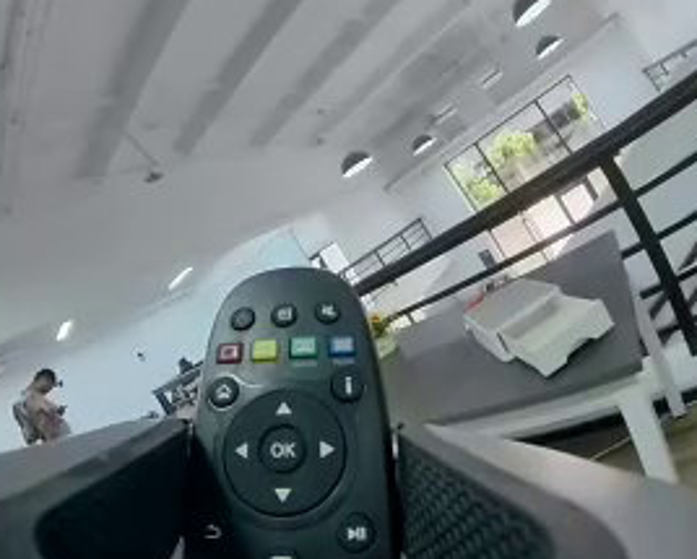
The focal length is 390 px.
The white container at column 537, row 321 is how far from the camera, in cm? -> 91.7 cm
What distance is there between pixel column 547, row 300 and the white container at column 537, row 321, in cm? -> 5.6 cm
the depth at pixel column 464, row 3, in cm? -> 524.9 cm
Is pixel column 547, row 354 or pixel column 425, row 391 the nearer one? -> Pixel column 547, row 354
